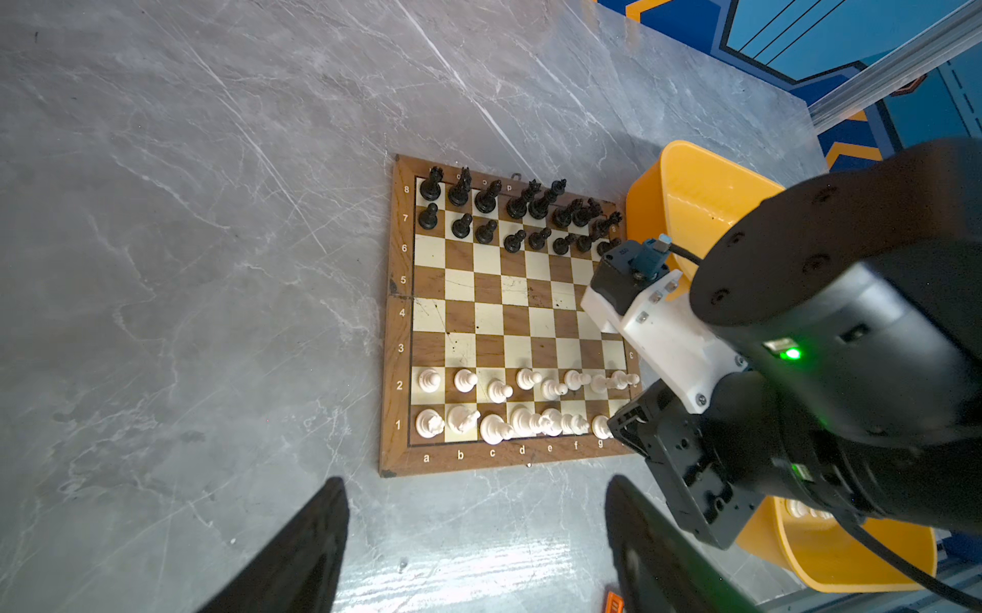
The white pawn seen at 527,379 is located 7.5 inches from the end effector's fingertips.
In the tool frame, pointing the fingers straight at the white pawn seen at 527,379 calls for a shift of 1.6 inches right and 3.6 inches down.
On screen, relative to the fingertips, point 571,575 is lower.
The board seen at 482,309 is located 7.9 inches from the end effector's fingertips.
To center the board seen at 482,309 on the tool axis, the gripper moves 0.2 inches right and 1.9 inches down.
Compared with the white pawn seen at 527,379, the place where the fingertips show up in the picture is lower.
